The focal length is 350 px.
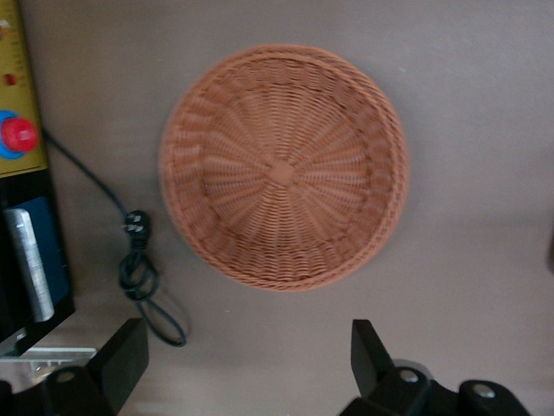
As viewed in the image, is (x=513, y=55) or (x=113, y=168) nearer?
(x=513, y=55)

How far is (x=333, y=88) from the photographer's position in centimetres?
40.5

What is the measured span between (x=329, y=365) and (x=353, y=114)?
37.5 cm

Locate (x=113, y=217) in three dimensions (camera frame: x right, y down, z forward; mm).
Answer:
(-241, 15, 512)

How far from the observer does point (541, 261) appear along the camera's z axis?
0.457 metres

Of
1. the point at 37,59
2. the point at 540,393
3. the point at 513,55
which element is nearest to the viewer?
the point at 513,55

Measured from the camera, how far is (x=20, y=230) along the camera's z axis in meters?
0.432

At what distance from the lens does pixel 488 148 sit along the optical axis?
429mm

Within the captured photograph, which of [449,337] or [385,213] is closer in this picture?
[385,213]

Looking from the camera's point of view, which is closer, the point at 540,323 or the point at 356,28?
the point at 356,28

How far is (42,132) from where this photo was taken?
485mm

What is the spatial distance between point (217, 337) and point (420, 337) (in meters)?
0.308

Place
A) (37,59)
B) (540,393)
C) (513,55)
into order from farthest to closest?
(540,393) → (37,59) → (513,55)

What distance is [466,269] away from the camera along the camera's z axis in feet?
1.547

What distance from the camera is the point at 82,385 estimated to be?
10.2 cm

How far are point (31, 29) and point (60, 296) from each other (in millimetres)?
365

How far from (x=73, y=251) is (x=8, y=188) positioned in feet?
0.463

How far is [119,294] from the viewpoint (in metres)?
0.546

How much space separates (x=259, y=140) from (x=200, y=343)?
13.23 inches

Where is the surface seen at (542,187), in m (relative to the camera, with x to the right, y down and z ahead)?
(0.333, -0.026, 0.433)

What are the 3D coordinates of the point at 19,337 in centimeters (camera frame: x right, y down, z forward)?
(-32.9, 16.5, 44.1)

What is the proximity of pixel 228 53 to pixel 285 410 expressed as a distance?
54.8cm

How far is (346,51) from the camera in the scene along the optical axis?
41.9 cm
